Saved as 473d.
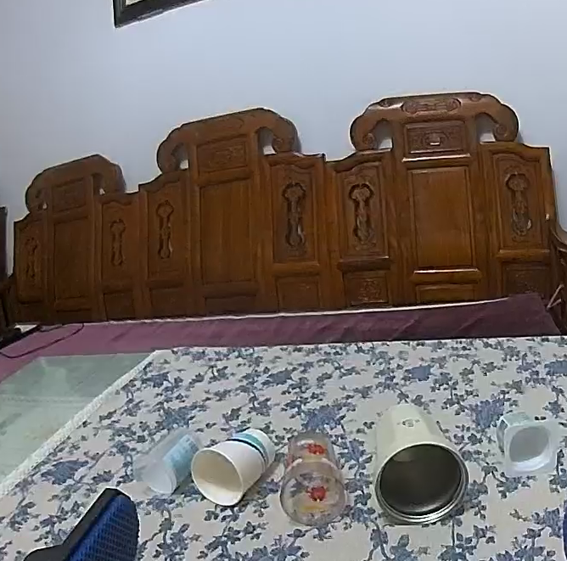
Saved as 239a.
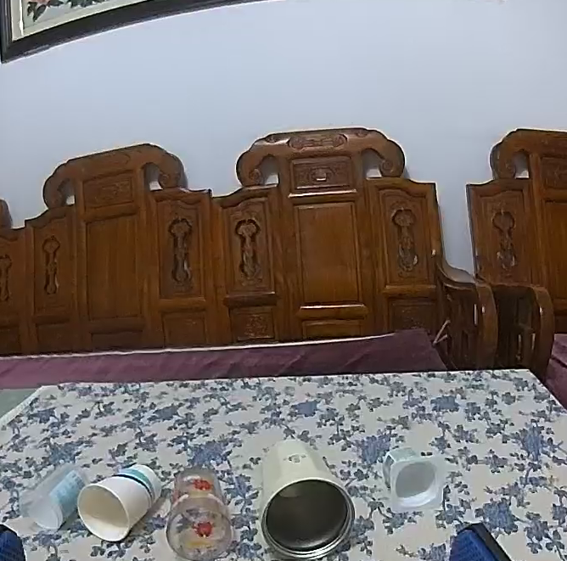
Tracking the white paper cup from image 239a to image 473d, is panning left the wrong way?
yes

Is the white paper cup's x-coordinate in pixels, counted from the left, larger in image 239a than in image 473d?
no

